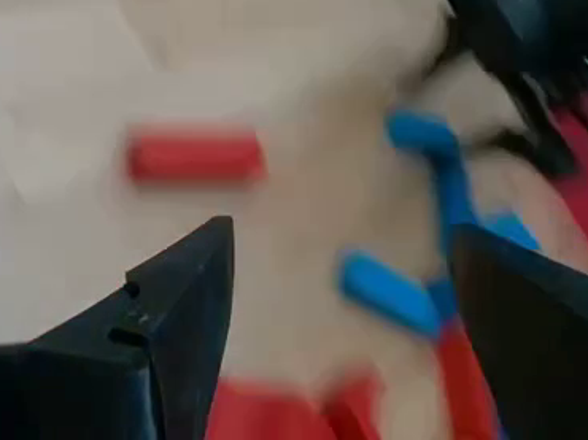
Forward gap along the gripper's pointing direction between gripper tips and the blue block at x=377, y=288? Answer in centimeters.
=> 18.1cm
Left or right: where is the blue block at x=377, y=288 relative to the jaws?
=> Right
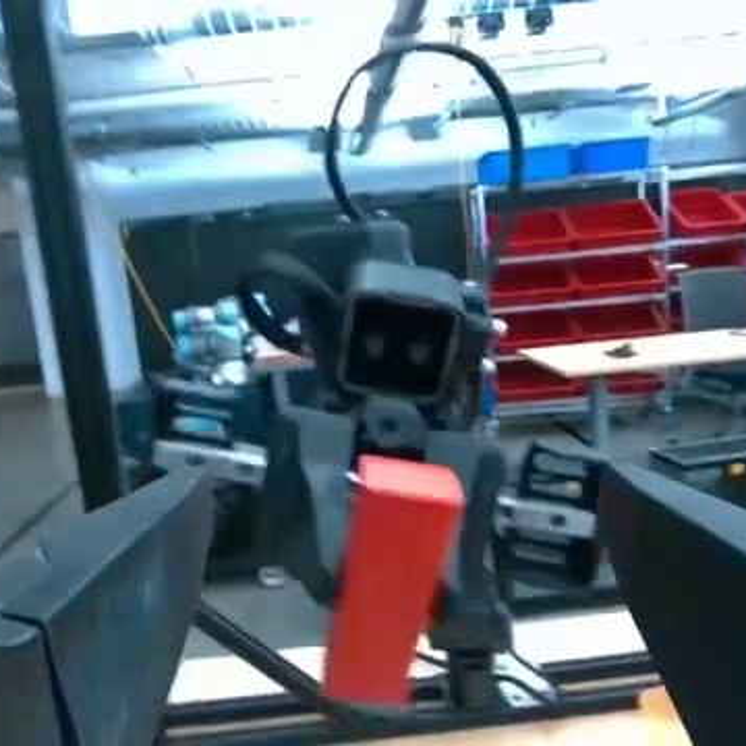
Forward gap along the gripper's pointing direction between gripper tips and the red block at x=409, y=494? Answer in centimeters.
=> 3.7cm
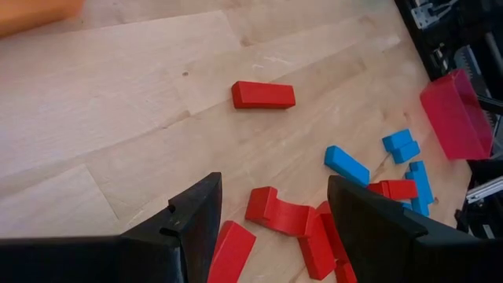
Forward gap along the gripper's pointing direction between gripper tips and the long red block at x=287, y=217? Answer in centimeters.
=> 11.4cm
